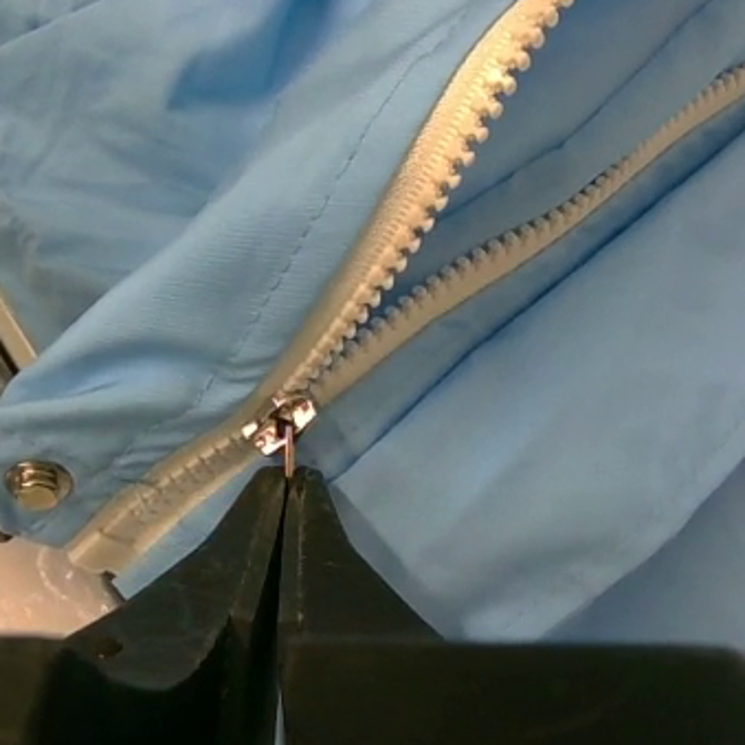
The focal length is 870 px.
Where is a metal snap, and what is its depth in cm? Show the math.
Position in the image: (36, 482)
Edges: (7, 485), (71, 485)
Apparent span = 71 - 7 = 64 px
Physical span ≈ 1.0 cm
Depth = focal length × physical span / apparent span = 870 × 1.0 / 64 = 13.6 cm
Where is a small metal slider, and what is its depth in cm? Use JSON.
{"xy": [286, 418], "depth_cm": 14.3}
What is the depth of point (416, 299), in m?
0.157
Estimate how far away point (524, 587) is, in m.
0.181
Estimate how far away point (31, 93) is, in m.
0.253
